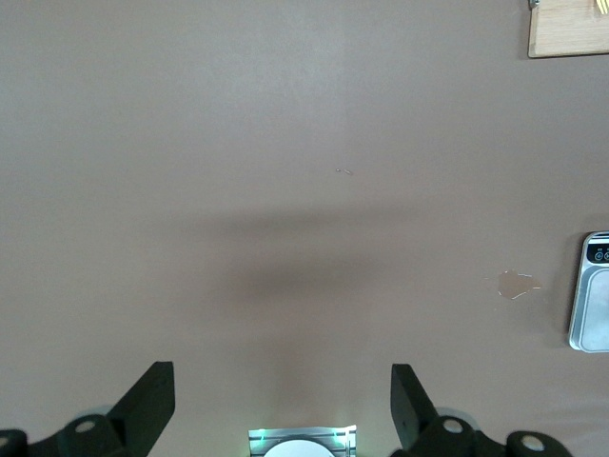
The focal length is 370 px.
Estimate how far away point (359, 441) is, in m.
0.674
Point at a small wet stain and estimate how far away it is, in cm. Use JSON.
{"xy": [515, 285], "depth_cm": 59.4}
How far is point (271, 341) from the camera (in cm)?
61.6
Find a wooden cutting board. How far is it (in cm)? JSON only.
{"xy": [567, 28], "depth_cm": 48.9}
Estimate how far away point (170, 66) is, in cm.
50.0
